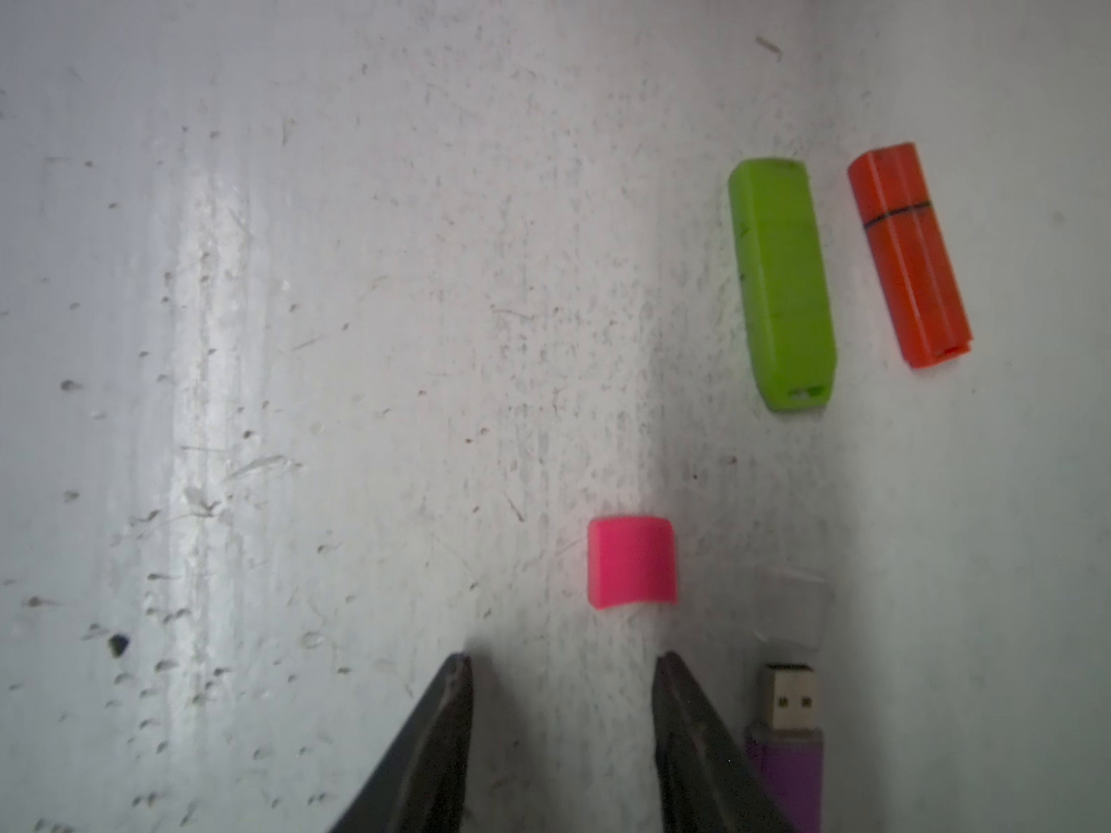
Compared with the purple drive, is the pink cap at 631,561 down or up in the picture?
up
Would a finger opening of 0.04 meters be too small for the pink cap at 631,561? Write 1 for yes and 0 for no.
0
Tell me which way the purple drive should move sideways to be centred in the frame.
left
